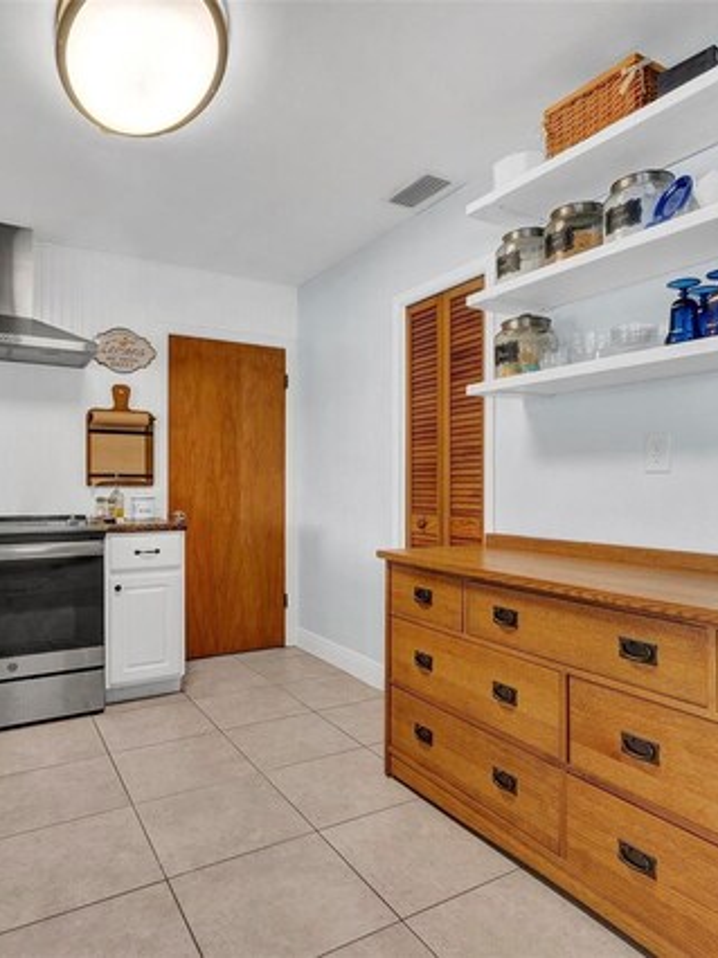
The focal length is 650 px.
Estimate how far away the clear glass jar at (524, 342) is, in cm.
233.8
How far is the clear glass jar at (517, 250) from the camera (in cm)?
229.5
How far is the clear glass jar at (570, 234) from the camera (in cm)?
207.0
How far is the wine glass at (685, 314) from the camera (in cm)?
179.6
